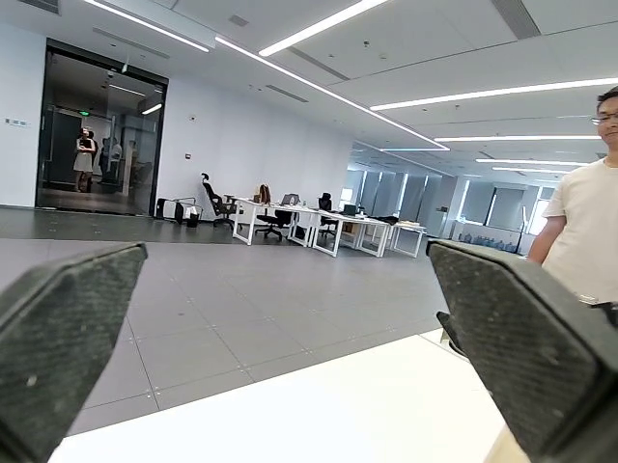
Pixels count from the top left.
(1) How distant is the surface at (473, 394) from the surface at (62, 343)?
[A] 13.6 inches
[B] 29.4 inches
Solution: B
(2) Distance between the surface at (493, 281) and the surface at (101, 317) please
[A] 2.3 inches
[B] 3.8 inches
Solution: B
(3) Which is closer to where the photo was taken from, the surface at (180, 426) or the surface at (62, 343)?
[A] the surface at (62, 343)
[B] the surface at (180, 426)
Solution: A
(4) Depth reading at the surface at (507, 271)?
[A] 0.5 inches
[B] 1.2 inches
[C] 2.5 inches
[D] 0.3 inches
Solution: C
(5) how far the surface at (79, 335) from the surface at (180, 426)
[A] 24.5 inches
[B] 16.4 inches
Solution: B
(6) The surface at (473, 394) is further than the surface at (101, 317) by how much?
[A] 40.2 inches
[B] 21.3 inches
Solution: B
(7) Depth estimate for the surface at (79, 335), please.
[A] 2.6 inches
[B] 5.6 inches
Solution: A
